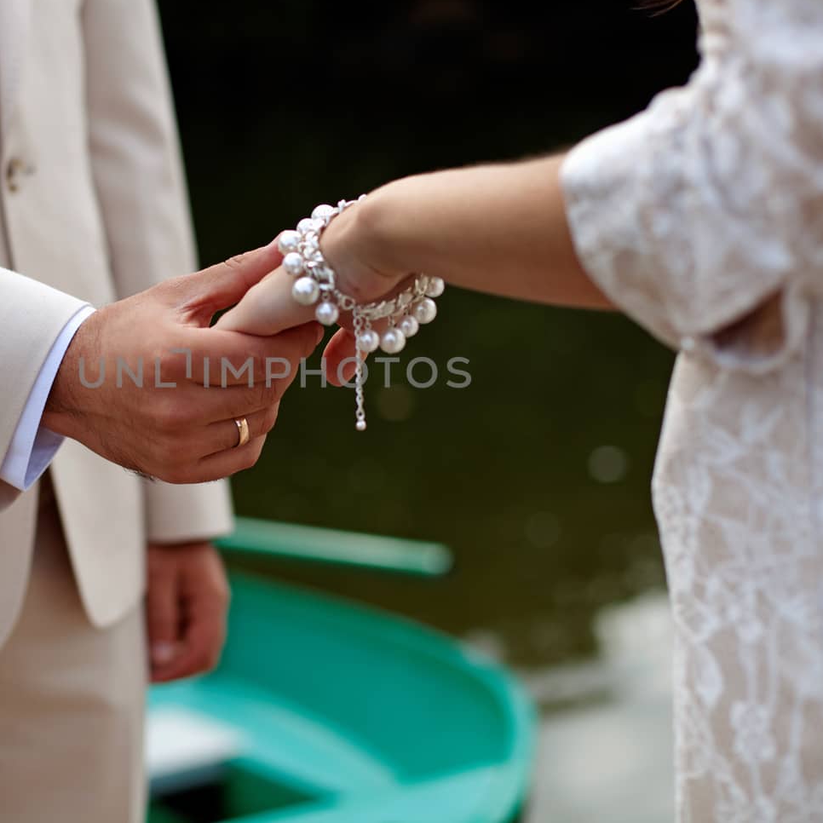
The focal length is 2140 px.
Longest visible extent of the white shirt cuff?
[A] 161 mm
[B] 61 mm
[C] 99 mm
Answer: [C]
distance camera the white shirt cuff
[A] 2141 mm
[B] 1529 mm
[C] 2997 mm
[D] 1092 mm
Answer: [D]
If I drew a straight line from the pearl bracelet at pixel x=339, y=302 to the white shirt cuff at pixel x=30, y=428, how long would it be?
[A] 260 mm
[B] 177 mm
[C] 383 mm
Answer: [B]
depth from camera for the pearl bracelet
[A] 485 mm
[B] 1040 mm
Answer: [B]
